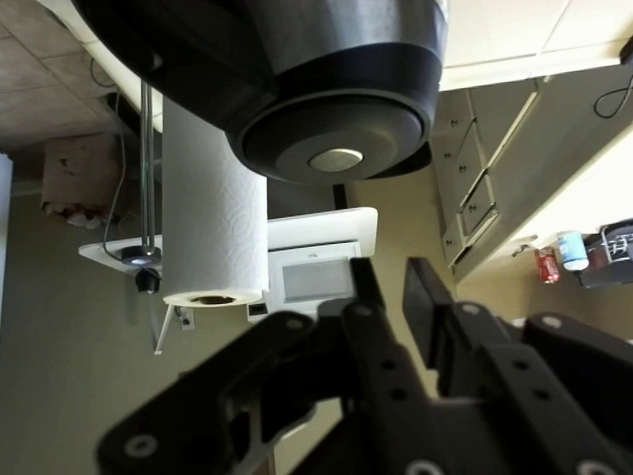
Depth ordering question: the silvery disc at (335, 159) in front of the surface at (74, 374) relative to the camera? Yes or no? Yes.
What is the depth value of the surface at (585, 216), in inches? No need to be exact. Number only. 56
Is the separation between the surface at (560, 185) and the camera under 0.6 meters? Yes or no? No.
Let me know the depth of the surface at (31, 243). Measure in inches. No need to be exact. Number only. 100
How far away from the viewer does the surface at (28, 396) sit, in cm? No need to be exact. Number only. 233
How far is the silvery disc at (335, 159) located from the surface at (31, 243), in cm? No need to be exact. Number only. 277
